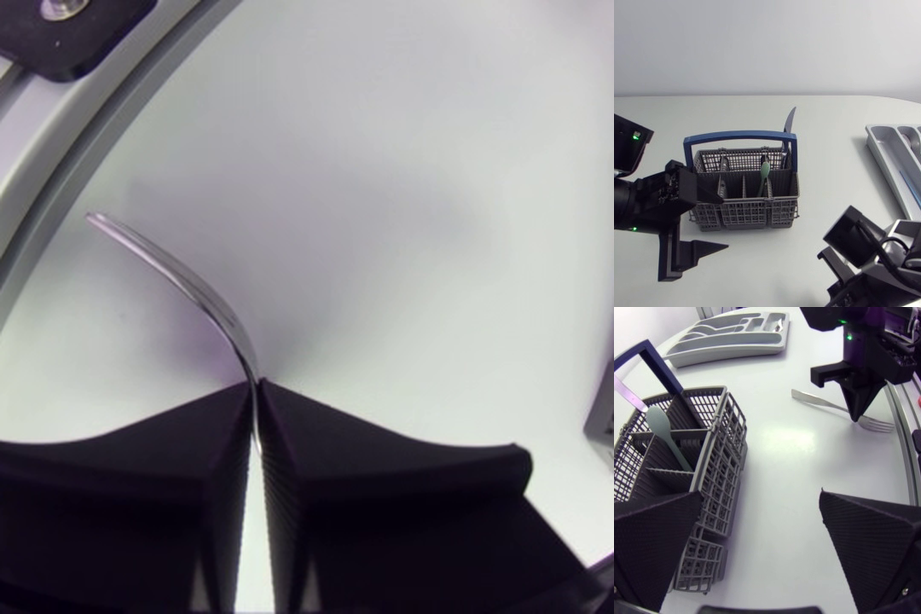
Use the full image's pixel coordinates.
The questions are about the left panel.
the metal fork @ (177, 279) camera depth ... 4.4 inches.
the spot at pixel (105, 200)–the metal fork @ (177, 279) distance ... 1.4 inches.
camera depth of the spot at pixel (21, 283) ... 3.9 inches.
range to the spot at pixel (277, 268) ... 4.8 inches.
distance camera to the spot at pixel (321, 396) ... 5.0 inches.
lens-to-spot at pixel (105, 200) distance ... 4.2 inches.
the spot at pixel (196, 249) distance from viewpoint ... 4.6 inches.
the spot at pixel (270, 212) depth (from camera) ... 4.8 inches.
